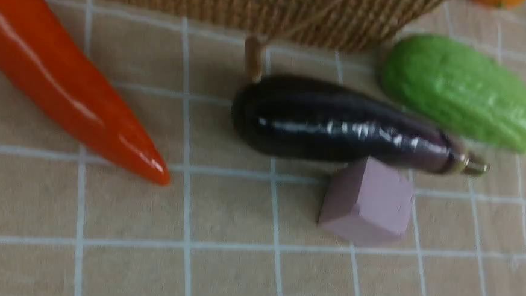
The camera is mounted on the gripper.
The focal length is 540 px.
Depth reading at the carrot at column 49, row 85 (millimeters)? Maybe 231 mm.
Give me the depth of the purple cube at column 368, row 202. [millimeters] Maybe 273 mm.
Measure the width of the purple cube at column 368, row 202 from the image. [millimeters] Maybe 49 mm.
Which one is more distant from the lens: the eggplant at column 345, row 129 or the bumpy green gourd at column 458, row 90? Farther: the bumpy green gourd
